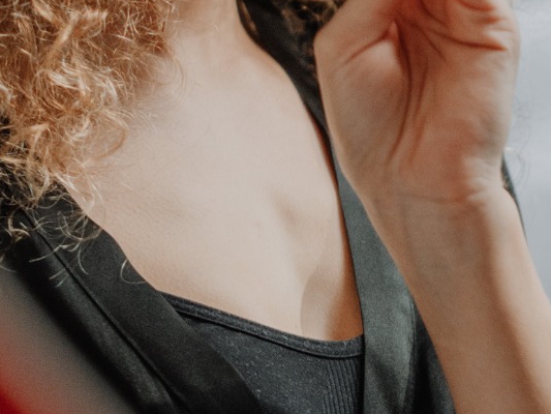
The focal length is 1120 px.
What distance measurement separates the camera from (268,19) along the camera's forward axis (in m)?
0.74

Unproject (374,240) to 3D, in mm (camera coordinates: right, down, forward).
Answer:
(58, 20, 654)

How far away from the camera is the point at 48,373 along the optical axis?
14.8 inches

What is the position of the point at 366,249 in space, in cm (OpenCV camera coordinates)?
(5, 2, 65)

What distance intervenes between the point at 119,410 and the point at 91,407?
4 cm

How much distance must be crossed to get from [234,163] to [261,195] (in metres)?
0.02

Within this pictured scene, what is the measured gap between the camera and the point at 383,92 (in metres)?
0.51

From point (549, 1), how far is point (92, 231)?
2468 mm

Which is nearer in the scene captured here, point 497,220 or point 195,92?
point 497,220

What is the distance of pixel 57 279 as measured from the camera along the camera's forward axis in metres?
0.54

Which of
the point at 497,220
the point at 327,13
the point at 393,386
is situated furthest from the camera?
the point at 327,13

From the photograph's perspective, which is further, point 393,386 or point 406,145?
point 393,386

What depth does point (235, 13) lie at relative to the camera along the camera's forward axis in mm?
707

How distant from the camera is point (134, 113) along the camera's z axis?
634 millimetres

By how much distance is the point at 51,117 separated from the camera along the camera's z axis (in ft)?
1.85

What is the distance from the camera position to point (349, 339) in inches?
24.5

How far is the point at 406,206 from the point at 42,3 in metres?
0.21

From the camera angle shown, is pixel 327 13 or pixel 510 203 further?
pixel 327 13

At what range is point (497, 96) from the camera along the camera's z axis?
0.50 m

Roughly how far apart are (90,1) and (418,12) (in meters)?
0.19

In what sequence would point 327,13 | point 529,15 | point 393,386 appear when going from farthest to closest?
1. point 529,15
2. point 327,13
3. point 393,386

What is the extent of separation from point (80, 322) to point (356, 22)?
0.62ft

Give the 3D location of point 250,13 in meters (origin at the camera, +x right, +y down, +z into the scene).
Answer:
(-0.02, -0.13, 0.74)
